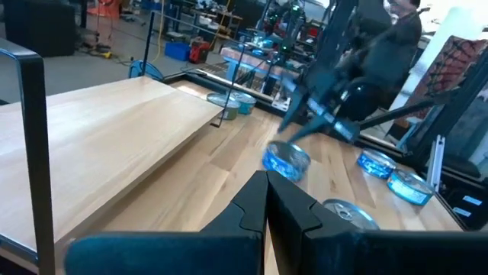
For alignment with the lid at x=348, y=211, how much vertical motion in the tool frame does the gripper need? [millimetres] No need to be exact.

down 159

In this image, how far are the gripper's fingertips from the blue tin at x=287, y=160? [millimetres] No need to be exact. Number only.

322

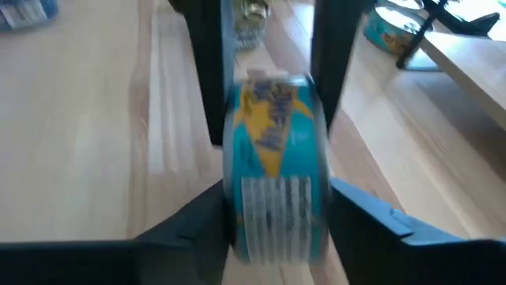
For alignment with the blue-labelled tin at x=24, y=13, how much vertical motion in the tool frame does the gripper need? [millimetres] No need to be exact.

up 82

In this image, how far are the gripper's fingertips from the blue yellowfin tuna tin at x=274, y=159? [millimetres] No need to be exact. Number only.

32

